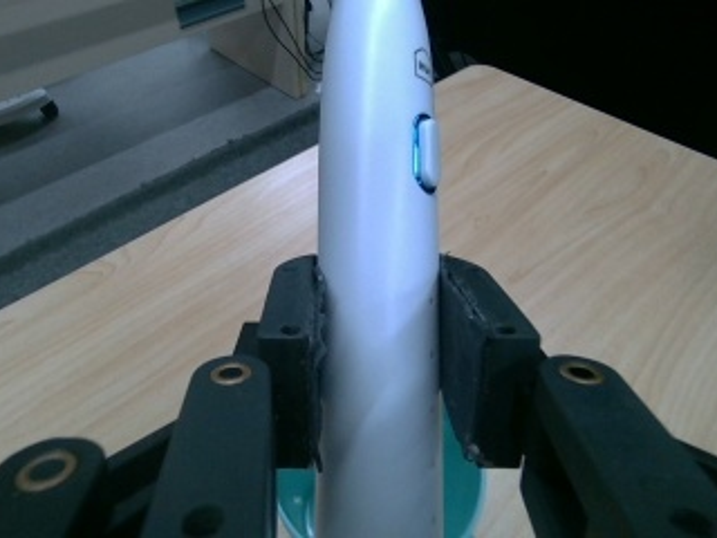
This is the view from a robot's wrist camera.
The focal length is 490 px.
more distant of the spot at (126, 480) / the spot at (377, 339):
The spot at (377, 339)
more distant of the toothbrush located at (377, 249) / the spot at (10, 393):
The spot at (10, 393)
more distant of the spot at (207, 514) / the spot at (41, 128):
The spot at (41, 128)
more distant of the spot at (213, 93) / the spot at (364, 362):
The spot at (213, 93)
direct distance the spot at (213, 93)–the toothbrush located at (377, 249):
1766 millimetres
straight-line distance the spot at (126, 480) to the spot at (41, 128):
1837 millimetres
